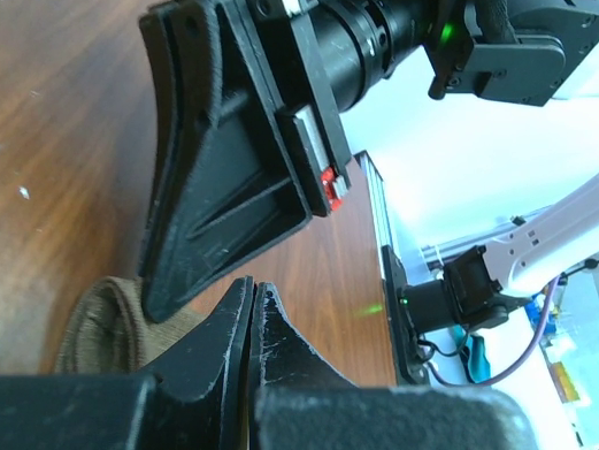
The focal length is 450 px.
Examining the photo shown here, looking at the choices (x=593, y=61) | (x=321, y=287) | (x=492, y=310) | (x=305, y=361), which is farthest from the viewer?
(x=492, y=310)

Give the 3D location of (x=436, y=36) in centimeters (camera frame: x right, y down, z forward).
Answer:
(7.1, -9.8, 23.3)

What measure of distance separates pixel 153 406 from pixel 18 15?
0.220m

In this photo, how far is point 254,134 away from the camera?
0.182m

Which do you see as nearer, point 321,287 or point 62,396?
point 62,396

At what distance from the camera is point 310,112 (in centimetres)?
17.5

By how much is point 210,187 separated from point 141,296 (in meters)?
0.051

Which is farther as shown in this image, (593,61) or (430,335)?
(430,335)

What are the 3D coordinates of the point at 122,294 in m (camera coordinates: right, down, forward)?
(-0.067, 0.026, 0.168)

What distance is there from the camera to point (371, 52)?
0.659ft

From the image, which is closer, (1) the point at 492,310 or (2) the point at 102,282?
(2) the point at 102,282

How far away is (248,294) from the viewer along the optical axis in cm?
12.7

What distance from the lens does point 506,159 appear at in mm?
796

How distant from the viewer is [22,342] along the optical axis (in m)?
0.146

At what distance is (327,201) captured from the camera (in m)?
0.192

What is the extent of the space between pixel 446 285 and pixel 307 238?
248 mm

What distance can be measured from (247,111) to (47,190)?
8.7 cm

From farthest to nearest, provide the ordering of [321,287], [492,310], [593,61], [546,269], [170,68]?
1. [492,310]
2. [546,269]
3. [321,287]
4. [593,61]
5. [170,68]

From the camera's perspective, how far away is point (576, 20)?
0.216m

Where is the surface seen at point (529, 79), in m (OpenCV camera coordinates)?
(0.116, -0.074, 0.229)

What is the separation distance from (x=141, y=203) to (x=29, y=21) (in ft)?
0.319

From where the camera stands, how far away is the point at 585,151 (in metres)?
0.784
